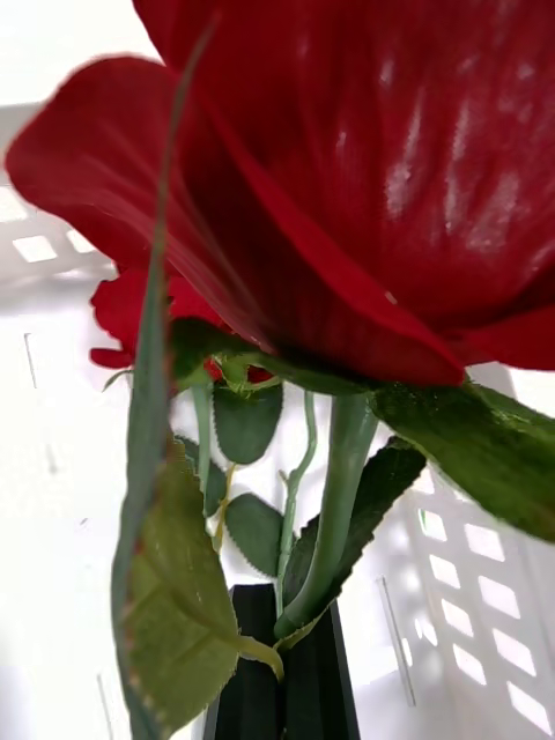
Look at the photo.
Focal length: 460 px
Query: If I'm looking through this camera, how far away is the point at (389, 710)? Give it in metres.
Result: 0.247 metres
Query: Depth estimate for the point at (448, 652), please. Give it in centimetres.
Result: 24.9 centimetres
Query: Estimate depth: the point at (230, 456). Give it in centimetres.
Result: 24.0 centimetres
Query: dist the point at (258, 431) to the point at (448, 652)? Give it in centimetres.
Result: 16.2 centimetres
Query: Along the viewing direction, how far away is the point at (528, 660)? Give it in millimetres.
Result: 196 millimetres
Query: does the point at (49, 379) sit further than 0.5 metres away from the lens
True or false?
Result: false
